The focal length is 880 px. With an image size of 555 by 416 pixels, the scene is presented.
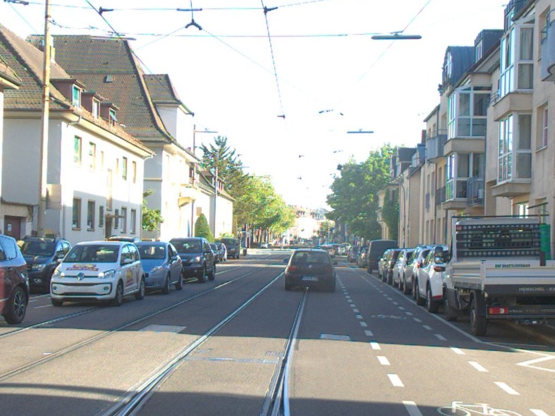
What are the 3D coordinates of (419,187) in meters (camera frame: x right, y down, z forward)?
(10.32, -1.43, 64.91)

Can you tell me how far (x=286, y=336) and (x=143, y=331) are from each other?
242 cm

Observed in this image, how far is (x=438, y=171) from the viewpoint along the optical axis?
5043cm

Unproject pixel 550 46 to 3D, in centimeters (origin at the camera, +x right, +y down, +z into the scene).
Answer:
(705, -397, 2323)

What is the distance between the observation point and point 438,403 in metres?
8.89

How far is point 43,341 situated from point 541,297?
9.13 meters

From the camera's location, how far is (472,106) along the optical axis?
41006 mm

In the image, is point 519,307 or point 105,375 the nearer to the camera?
point 105,375

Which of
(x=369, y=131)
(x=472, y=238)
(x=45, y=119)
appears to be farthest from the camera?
(x=369, y=131)

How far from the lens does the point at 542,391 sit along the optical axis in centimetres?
1028

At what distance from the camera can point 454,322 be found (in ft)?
63.6

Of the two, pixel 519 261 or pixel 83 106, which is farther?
pixel 83 106

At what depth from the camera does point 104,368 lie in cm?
1032

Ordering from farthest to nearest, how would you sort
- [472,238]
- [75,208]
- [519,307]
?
[75,208], [472,238], [519,307]

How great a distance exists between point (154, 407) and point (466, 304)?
12330 mm

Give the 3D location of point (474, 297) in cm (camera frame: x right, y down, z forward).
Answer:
(386, 169, 1745)

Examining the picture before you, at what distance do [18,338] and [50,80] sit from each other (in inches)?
1293

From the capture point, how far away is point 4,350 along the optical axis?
460 inches

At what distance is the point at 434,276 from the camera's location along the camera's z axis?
22.4 meters

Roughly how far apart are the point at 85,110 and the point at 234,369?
33649 millimetres

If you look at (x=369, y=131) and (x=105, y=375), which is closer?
(x=105, y=375)

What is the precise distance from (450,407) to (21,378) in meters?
4.55

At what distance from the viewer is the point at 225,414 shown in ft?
26.0
